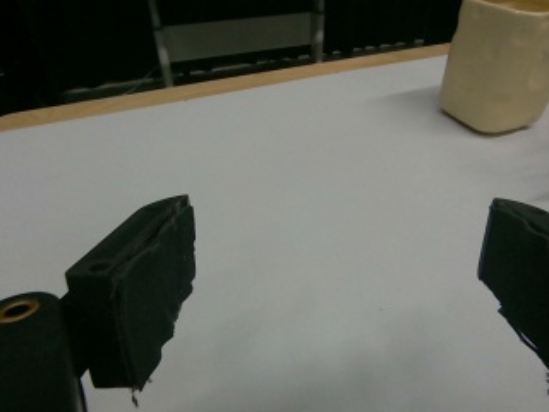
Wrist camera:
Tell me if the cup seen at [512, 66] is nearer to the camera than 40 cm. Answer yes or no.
yes
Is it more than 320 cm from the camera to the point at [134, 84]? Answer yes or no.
no
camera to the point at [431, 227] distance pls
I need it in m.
That's 0.251 m.
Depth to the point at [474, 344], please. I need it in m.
It's about 0.182 m away.
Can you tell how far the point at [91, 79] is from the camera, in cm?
Looks like 205.8 cm.
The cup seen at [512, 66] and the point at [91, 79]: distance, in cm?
~218.8 cm
